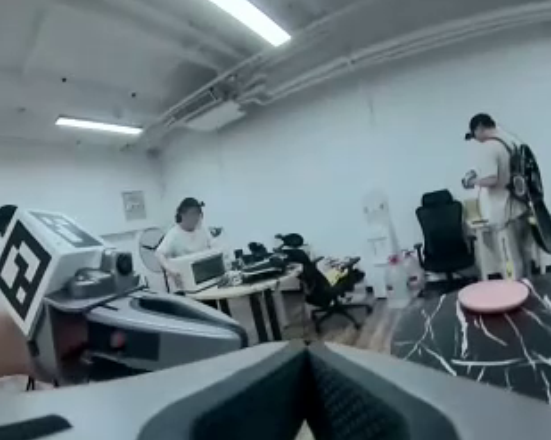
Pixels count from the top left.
Query: Between point 234,227 and point 138,120, what's the distance in m? Leave out the unit.
Result: 2.49
Query: Looking at this photo, what's the depth of point 270,136 in m? Leave out the unit.
Result: 3.95
Query: Point 375,134 — depth in m? Leave out the unit.
Result: 3.07
Query: Tell me the distance between the camera and point 138,120. I need it in m. Leave out the unit.
Result: 4.31
Query: What's the depth to point 193,107 in m? Leave out the unit.
Result: 3.71
Query: Camera-to-point 234,227 range in m? Leave out the unit.
Result: 4.43
